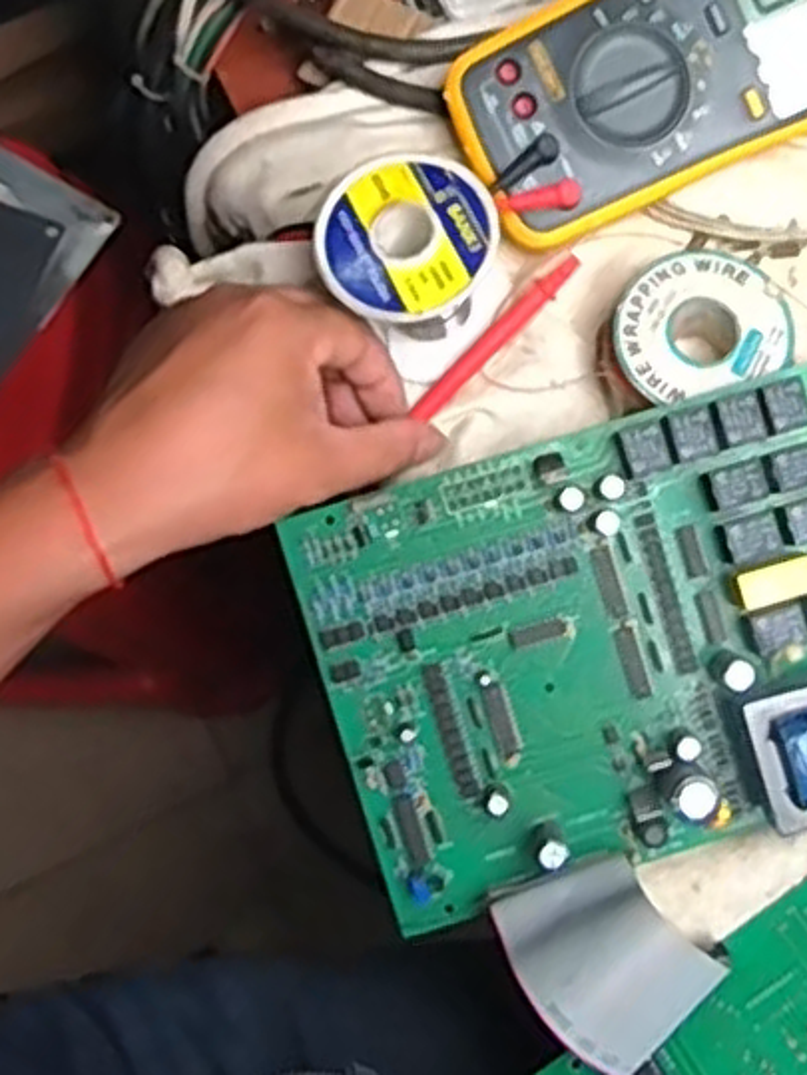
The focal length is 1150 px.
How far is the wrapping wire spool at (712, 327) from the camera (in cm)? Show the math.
Edge pixels: (609, 349), (782, 296)
Physical size ≈ 7.1 cm
Size in pixels = √((782 - 609)² + (349 - 296)²) = 181 px
Depth = focal length × physical size / size in pixels = 1150 × 7.1 / 181 = 45.1 cm
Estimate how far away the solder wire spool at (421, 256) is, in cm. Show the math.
Edge pixels: (348, 173), (480, 335)
Physical size ≈ 8.0 cm
Size in pixels = √((480 - 348)² + (335 - 173)²) = 209 px
Depth = focal length × physical size / size in pixels = 1150 × 8.0 / 209 = 44.0 cm
